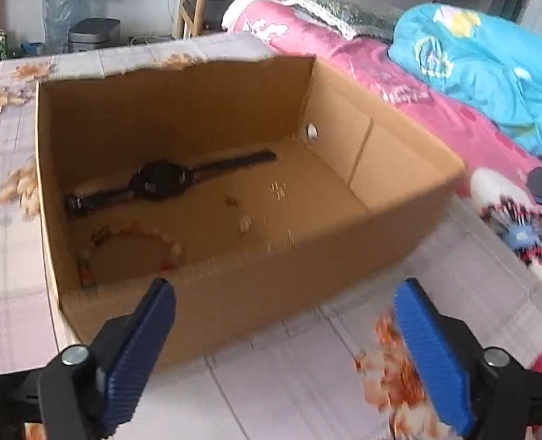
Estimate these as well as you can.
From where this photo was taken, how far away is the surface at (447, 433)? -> 21.2 cm.
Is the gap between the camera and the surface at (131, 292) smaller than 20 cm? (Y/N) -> Y.
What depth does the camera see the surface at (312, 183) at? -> 38.8 cm.
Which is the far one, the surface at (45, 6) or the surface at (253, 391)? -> The surface at (45, 6).
